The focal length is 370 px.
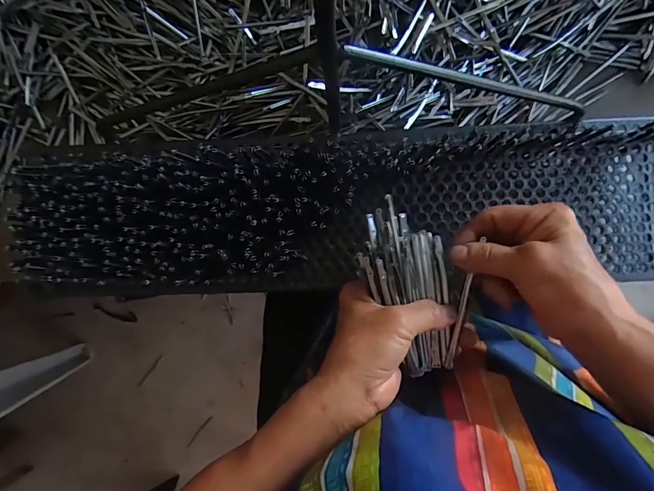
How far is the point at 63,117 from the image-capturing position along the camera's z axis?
426mm

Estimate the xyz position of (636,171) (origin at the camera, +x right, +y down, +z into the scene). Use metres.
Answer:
(0.275, -0.066, 0.339)

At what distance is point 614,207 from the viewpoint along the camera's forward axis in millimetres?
339

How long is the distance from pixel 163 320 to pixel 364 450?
35.11 inches

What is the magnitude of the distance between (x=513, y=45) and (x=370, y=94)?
16.8cm

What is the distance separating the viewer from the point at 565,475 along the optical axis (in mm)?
211

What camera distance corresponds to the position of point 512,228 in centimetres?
28.0

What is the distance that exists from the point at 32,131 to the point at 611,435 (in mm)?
603

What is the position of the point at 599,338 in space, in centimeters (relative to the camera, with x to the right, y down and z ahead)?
(17.1, 5.9, 23.9)

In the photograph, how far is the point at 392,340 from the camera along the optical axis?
0.836ft

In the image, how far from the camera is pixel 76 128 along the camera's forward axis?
0.429 metres

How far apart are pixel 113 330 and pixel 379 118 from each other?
0.935 meters

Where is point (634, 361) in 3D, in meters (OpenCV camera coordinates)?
(0.185, 0.070, 0.230)

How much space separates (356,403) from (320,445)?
0.037m

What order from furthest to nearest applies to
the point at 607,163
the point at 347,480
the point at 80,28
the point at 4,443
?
1. the point at 4,443
2. the point at 80,28
3. the point at 607,163
4. the point at 347,480

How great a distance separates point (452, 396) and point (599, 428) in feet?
0.303

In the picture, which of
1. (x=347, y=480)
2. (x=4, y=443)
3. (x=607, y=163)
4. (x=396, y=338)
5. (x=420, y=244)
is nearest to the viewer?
(x=347, y=480)

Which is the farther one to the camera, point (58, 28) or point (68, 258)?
point (58, 28)

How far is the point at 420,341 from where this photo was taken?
0.293 meters

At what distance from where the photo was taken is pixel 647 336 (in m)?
0.230

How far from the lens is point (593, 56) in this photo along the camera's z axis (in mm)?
413

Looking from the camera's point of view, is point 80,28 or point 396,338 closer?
point 396,338

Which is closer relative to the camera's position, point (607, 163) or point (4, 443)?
point (607, 163)
